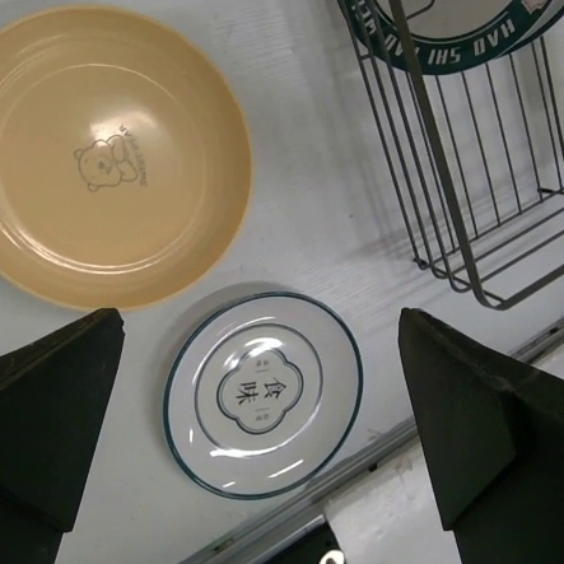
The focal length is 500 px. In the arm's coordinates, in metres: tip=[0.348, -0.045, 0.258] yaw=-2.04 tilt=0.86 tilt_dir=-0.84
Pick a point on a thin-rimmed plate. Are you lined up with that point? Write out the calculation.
Thin-rimmed plate: at (265, 388)
Where the gripper would land if it went straight down: (146, 259)
Offset right in the image: about 0.098 m
Offset up in the image: about -0.115 m
Image right, in the arm's axes = (cos(yaw), sin(yaw)) = (cos(-2.04), sin(-2.04)) = (-0.452, -0.892)
Image up, in the arm's axes = (-sin(yaw), cos(yaw)) = (0.892, -0.452)
Move = offset right * image right + offset up * image up = 0.098 * (-0.452, -0.892) + (-0.115) * (0.892, -0.452) = (-0.147, -0.035) m
Target = tip + move = (0.348, -0.045) + (-0.147, -0.035) = (0.201, -0.080) m
Length of the move = sqrt((-0.147)^2 + (-0.035)^2) = 0.151 m
Lined up (within 0.02 m)? 0.151 >= 0.02, so no
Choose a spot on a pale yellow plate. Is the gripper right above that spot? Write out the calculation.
Pale yellow plate: at (96, 163)
Where the gripper would land if it went straight down: (146, 259)
Offset right in the image: about -0.032 m
Offset up in the image: about 0.068 m
Image right, in the arm's axes = (cos(yaw), sin(yaw)) = (cos(-2.04), sin(-2.04)) = (-0.452, -0.892)
Image up, in the arm's axes = (-sin(yaw), cos(yaw)) = (0.892, -0.452)
Move = offset right * image right + offset up * image up = -0.032 * (-0.452, -0.892) + 0.068 * (0.892, -0.452) = (0.075, -0.002) m
Target = tip + move = (0.348, -0.045) + (0.075, -0.002) = (0.423, -0.047) m
Length of the move = sqrt(0.075^2 + (-0.002)^2) = 0.075 m
Lined up (within 0.02 m)? 0.075 >= 0.02, so no
